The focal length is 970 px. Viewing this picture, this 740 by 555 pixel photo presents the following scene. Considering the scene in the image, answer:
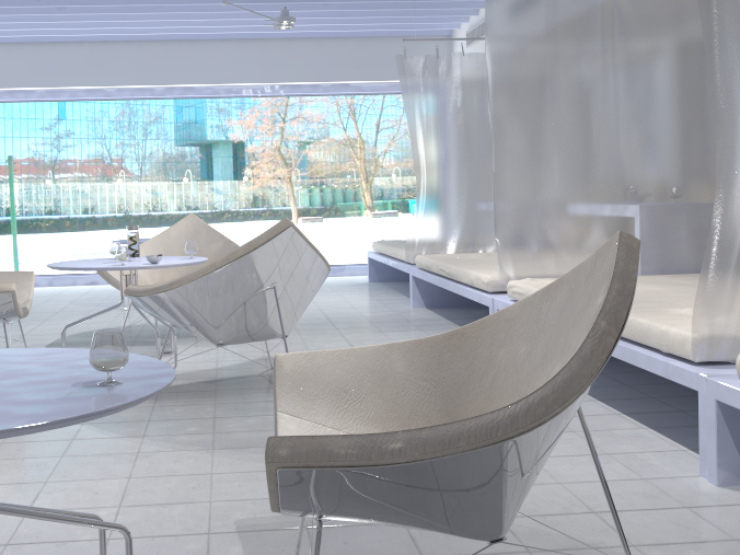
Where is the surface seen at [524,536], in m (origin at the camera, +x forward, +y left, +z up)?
(2.44, -0.37, -0.63)

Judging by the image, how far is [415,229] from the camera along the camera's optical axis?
7233mm

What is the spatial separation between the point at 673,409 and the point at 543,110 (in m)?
1.84

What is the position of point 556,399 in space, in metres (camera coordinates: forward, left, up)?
(1.58, -0.30, -0.19)

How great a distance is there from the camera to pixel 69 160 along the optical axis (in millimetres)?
11177

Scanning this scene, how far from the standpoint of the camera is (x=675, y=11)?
5064 mm

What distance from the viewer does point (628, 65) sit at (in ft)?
16.5

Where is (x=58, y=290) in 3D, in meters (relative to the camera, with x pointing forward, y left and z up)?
(9.23, 3.01, -0.13)

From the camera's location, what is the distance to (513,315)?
2205mm

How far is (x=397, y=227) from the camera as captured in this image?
11.8m

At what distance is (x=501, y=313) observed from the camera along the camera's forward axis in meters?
2.25

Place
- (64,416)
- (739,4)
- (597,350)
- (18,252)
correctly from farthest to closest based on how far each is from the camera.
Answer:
1. (18,252)
2. (739,4)
3. (597,350)
4. (64,416)

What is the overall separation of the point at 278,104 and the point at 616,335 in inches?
398

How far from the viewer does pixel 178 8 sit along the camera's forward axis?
8.13 m

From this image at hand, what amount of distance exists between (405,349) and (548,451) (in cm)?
70

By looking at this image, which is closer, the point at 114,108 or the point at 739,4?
the point at 739,4

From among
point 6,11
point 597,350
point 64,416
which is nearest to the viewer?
point 64,416

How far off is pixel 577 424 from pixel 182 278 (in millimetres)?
1654

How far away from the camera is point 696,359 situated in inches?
115

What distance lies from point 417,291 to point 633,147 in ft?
8.02

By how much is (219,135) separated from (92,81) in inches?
87.3

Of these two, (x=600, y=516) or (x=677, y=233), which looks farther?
(x=677, y=233)
